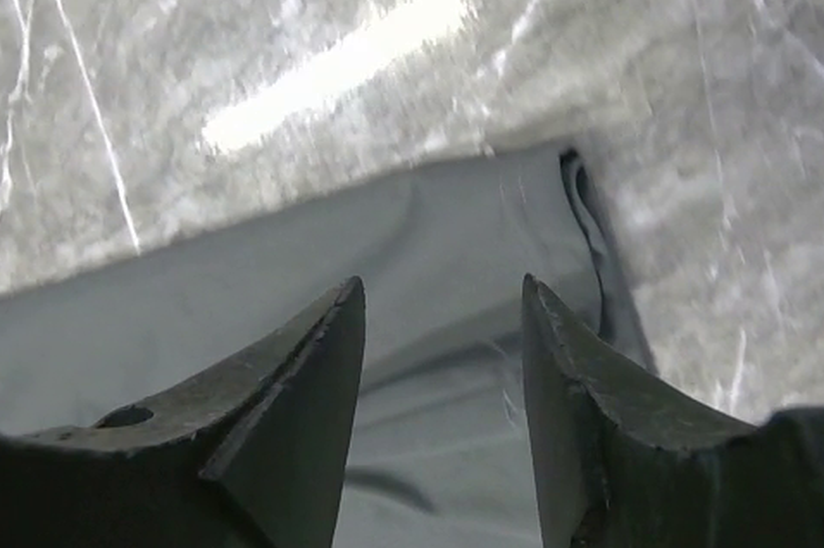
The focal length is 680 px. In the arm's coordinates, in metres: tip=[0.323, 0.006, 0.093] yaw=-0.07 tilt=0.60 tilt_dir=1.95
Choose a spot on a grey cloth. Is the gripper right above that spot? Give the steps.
Grey cloth: pixel (436, 540)
Spot straight below the gripper: (522, 187)
Offset right in the image ≈ -0.034 m
Offset up in the image ≈ -0.163 m
Image right, in the arm's axes = (cos(yaw), sin(yaw)) = (cos(-0.07), sin(-0.07)) = (0.998, -0.070)
Image up, in the arm's axes = (-sin(yaw), cos(yaw)) = (0.070, 0.998)
Move = offset right × image right + offset up × image up = -0.034 × (0.998, -0.070) + (-0.163) × (0.070, 0.998) = (-0.045, -0.160) m
Target = tip + move = (0.323, 0.006) + (-0.045, -0.160) = (0.278, -0.154) m
Distance to move = √((-0.045)² + (-0.160)²) = 0.166 m
Lined up (within 0.02 m)? 0.166 ≥ 0.02, so no
